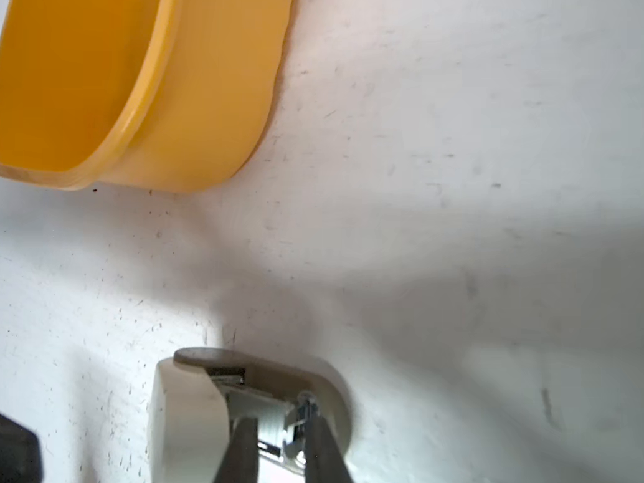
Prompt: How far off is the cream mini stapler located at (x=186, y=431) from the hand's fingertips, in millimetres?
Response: 26 mm

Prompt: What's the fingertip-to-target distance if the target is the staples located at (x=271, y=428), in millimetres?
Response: 31 mm

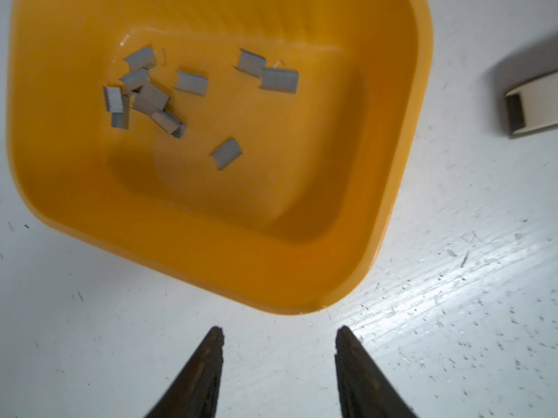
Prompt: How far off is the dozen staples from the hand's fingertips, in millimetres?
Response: 178 mm

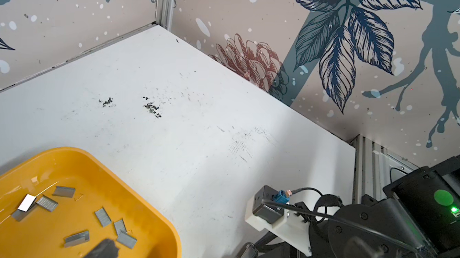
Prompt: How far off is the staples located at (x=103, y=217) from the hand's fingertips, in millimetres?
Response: 332 mm

